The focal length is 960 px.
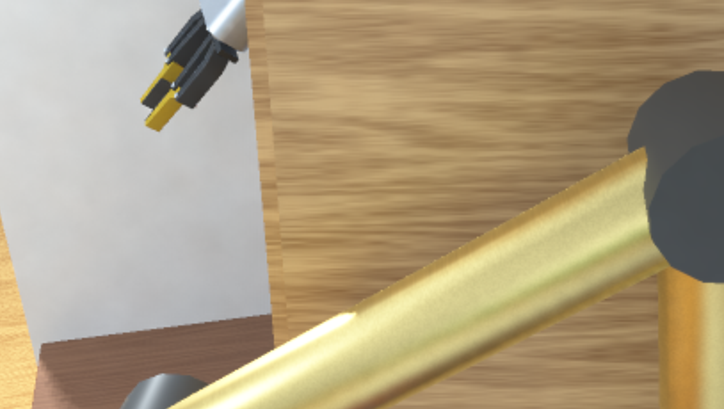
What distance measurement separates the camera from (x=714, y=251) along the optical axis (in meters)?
0.34

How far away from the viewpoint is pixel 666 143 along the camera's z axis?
33.9 cm

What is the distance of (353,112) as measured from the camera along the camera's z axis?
414 millimetres

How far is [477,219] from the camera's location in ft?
1.43

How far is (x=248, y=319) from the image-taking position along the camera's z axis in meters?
1.18

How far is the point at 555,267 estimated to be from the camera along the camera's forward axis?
0.35 m
